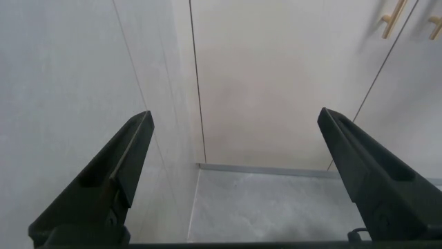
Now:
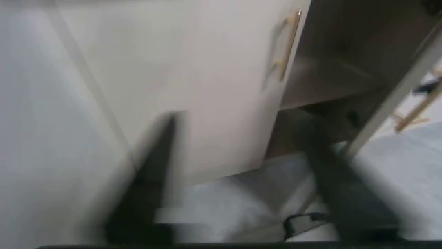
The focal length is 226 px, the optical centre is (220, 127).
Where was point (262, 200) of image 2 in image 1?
[318, 210]
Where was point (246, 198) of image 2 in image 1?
[301, 202]
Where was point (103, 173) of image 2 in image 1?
[175, 92]
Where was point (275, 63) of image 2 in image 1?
[382, 19]
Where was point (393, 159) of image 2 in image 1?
out of view
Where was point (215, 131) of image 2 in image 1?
[289, 97]
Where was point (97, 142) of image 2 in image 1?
[178, 61]
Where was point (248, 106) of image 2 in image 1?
[334, 73]
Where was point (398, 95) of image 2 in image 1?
out of view
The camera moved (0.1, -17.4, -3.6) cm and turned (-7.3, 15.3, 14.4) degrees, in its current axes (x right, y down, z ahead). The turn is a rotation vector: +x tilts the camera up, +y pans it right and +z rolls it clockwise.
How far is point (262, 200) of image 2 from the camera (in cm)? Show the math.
Match in image 1: (318, 210)
Lens distortion: small
Without the rotation = (318, 210) rotated by (7.3, -15.3, -14.4) degrees = (263, 157)
Shift in y = 157 - 200 = -43 px
Pixels from centre = 157 - 127 = 30 px
Depth = (focal length * move down - pixels from centre * move ahead) / shift = (226 * (-17.4) - 30 * (-3.6)) / (-43) = (-3932.4 - (-108)) / (-43) = -3824.4 / (-43) = 88.9 cm
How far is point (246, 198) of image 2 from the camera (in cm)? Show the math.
Match in image 1: (301, 202)
Lens distortion: small
Without the rotation = (301, 202) rotated by (7.3, -15.3, -14.4) degrees = (248, 155)
Shift in y = 155 - 198 = -43 px
Pixels from centre = 155 - 127 = 28 px
Depth = (focal length * move down - pixels from centre * move ahead) / shift = (226 * (-17.4) - 28 * (-3.6)) / (-43) = (-3932.4 - (-100.8)) / (-43) = -3831.6 / (-43) = 89.1 cm
